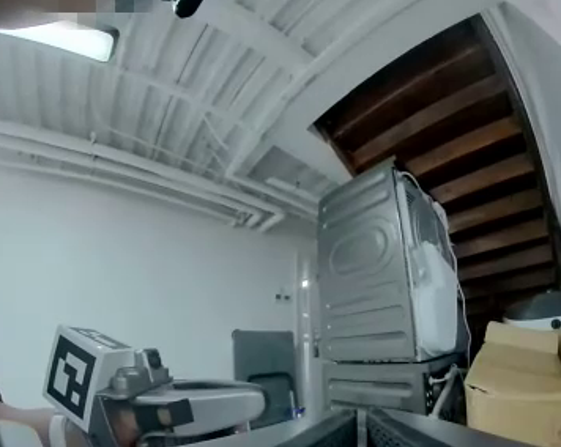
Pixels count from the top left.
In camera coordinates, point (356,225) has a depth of 100.1 centimeters.
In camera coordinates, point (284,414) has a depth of 177.4 centimeters.
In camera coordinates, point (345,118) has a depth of 168.2 centimeters.
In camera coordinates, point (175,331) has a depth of 192.5 centimeters.
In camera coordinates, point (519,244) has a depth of 127.3 centimeters.
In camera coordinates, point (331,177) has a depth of 205.7 centimeters.
